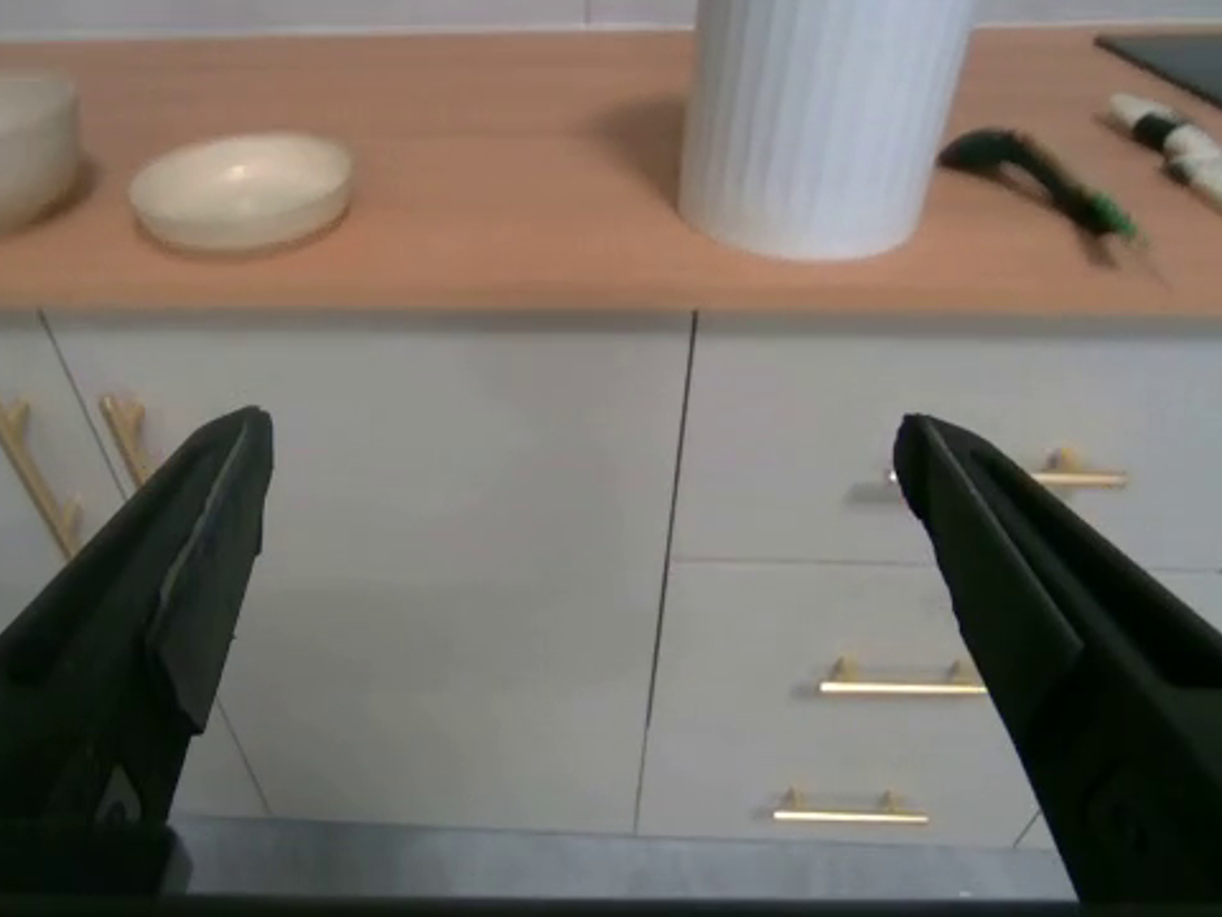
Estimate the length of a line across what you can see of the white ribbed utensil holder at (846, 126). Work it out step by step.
Physical span ≈ 13.1 cm
Edges: (690, 110), (941, 136)
Apparent span = √((941 - 690)² + (136 - 110)²) = 252 px
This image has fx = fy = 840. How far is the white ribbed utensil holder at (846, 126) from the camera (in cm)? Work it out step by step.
Depth = focal length × physical span / apparent span = 840 × 13.1 / 252 = 43.7 cm
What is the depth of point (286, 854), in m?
0.961
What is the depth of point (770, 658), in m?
0.670
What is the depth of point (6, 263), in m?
0.470
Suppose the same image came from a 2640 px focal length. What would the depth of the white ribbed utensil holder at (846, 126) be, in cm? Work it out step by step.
Depth = focal length × physical span / apparent span = 2640 × 13.1 / 252 = 137.2 cm
